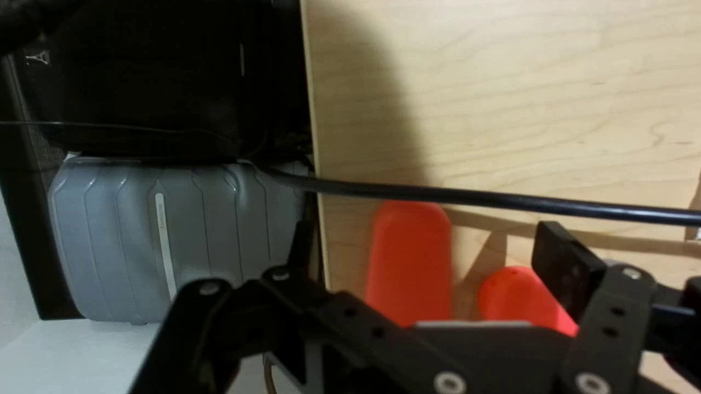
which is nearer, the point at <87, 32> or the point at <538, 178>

It looks like the point at <538, 178> is nearer.

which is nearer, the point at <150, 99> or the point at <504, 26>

It looks like the point at <504, 26> is nearer.

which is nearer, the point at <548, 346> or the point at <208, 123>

It looks like the point at <548, 346> is nearer.

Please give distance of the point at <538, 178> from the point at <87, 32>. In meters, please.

My estimate is 0.763 m.

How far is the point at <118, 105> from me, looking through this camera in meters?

Its depth is about 0.689 m.

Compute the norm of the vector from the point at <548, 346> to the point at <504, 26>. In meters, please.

My estimate is 0.127 m.

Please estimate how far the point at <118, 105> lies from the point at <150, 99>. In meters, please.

My estimate is 0.061 m.

